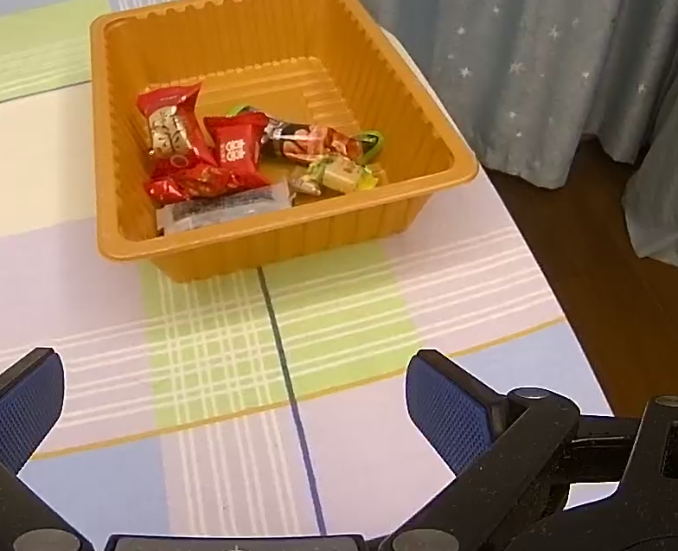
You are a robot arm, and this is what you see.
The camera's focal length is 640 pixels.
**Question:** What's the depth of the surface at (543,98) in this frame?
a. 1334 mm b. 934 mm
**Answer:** a

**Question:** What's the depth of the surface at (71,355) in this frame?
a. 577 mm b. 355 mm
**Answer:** b

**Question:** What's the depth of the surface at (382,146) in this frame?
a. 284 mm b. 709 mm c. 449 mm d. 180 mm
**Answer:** c

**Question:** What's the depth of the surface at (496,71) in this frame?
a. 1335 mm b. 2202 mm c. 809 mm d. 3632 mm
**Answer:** a

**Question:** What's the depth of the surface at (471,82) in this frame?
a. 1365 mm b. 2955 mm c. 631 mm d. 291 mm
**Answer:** a

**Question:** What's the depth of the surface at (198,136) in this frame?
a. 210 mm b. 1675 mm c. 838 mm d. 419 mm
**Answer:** d

